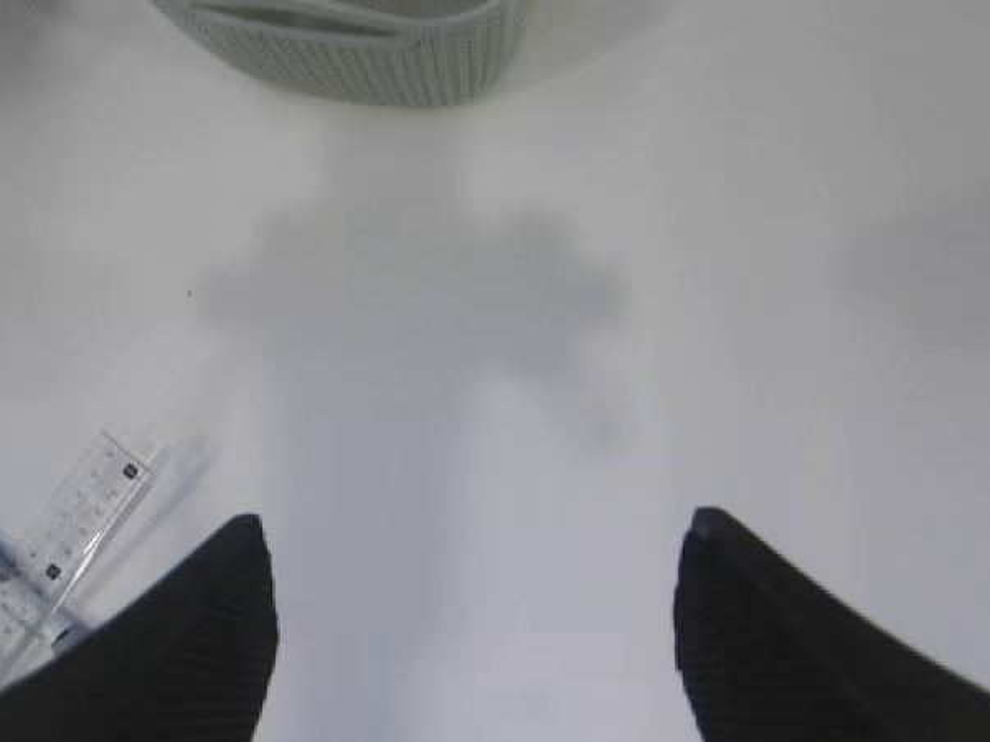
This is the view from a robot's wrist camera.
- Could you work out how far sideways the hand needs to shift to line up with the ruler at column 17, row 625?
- left: 17.0 cm
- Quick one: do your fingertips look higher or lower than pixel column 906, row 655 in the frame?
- higher
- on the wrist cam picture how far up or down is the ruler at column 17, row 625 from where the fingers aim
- down: 14.6 cm
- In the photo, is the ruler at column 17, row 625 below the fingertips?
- yes
